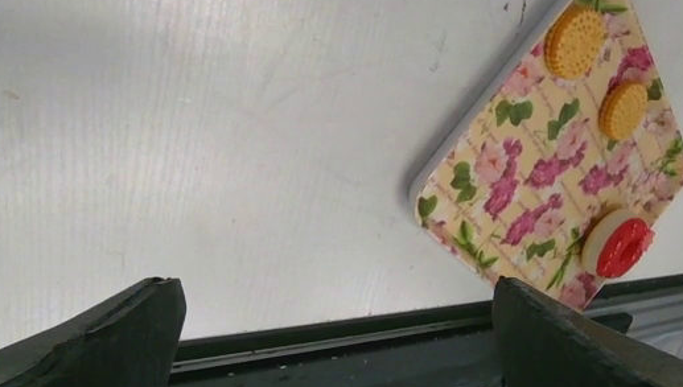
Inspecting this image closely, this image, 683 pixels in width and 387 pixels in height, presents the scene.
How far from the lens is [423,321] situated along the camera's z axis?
483 mm

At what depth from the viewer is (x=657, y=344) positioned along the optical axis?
769 millimetres

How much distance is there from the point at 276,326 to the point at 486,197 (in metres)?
0.184

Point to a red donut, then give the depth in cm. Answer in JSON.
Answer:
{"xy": [624, 246], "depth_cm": 52.0}

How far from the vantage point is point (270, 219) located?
34.6 centimetres

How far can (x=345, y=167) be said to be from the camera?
0.358m

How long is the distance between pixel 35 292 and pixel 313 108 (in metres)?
0.176

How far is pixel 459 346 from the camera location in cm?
51.6

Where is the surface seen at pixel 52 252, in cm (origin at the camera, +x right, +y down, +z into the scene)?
(-14.5, 3.0, 28.5)

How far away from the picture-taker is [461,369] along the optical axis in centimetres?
53.5

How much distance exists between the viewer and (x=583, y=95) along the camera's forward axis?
0.441 m

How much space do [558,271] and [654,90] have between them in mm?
178

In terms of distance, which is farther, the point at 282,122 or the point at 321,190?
the point at 321,190

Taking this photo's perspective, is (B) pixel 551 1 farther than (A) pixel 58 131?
Yes

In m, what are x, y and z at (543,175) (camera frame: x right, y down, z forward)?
(0.161, -0.014, 0.458)

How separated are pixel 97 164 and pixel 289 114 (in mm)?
104

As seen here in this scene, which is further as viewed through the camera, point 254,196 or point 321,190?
point 321,190

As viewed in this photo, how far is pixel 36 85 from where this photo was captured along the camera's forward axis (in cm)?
25.1
